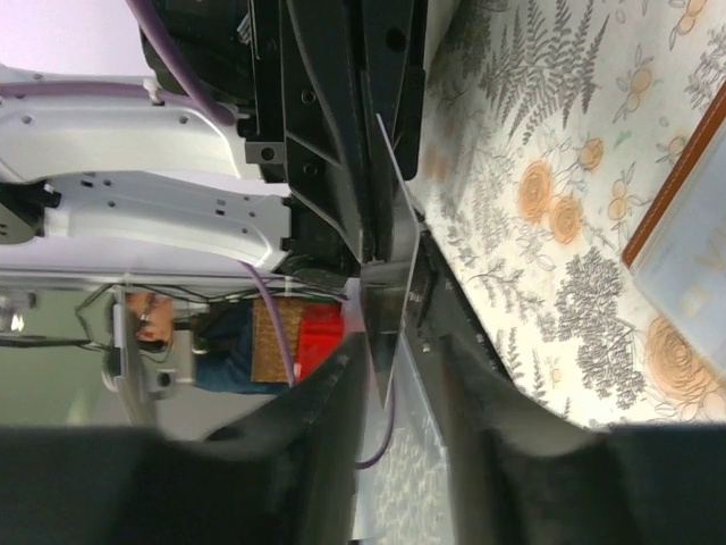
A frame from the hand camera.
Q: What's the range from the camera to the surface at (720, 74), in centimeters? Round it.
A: 18
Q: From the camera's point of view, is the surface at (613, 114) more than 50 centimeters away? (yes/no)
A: No.
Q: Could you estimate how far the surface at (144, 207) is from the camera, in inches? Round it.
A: 17
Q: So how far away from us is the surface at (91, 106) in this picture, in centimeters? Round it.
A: 32
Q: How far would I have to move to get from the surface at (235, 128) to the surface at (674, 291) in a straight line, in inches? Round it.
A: 10
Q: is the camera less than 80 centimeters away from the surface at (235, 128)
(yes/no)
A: Yes.
